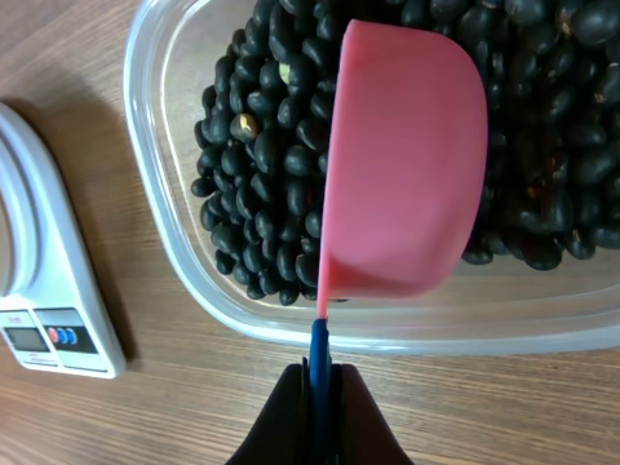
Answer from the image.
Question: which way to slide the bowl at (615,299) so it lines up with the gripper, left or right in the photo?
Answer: Left.

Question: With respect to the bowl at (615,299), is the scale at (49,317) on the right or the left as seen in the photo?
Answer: Left.

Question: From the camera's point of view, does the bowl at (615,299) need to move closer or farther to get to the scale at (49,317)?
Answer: Farther.

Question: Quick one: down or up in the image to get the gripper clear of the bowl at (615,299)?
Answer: Down.

